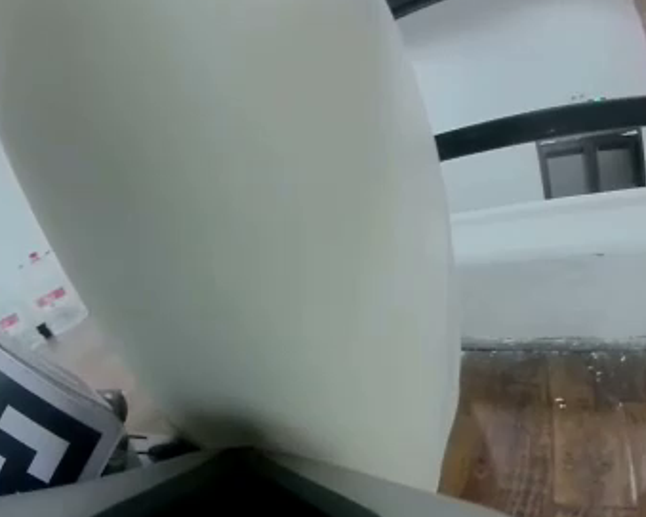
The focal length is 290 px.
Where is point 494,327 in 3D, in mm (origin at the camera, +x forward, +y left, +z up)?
(350, -218, -79)

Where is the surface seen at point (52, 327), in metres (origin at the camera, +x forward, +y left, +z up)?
(1.345, 1.784, -0.418)

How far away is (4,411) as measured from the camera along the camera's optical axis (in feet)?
0.16

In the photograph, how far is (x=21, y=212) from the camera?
1325 millimetres

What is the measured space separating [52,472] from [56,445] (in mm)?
11

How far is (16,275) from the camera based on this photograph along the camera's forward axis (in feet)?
4.00

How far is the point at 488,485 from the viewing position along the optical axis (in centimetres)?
19.1

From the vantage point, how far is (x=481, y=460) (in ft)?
0.70

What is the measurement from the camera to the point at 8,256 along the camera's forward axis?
1.20 meters

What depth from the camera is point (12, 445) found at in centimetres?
4.8

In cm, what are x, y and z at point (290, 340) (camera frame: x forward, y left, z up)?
(8.8, 1.0, -2.6)

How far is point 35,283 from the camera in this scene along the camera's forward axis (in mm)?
1302

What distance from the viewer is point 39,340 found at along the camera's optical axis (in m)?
1.26

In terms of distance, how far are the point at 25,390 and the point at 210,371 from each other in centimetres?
6.8
